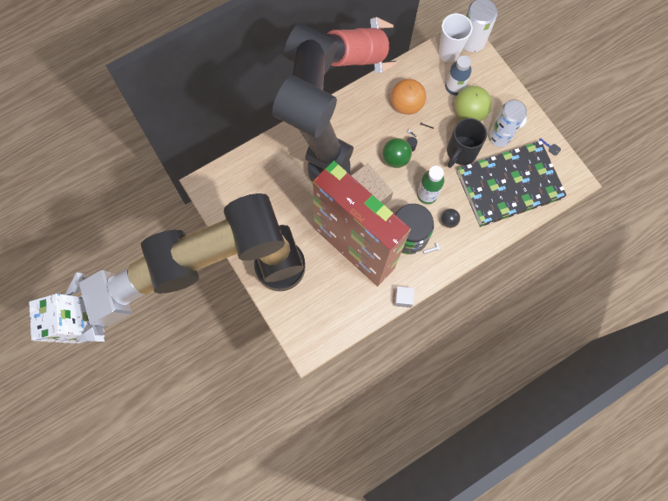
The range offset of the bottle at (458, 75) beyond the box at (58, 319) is 0.29 meters.
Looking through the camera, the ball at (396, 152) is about 1.51 meters away.
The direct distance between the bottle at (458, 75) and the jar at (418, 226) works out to 0.37 meters.
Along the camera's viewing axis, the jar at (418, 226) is 1.42 meters out.
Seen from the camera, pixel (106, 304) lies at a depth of 1.26 meters.
